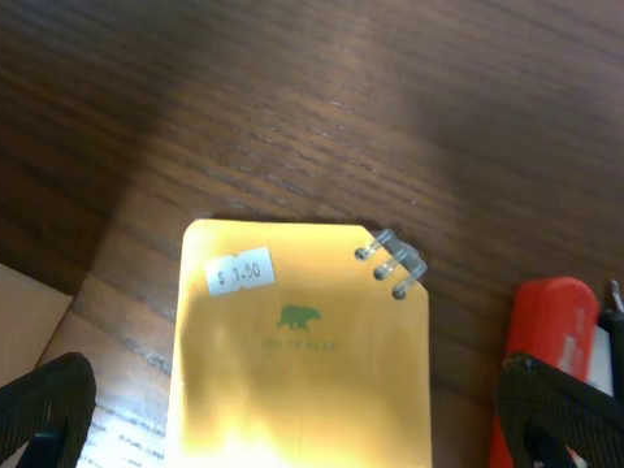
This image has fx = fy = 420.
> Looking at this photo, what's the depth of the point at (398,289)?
139 mm.
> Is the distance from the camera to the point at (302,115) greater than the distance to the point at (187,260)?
Yes
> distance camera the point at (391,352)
Around 135 mm.
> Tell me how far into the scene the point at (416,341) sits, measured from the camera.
About 136 mm from the camera.
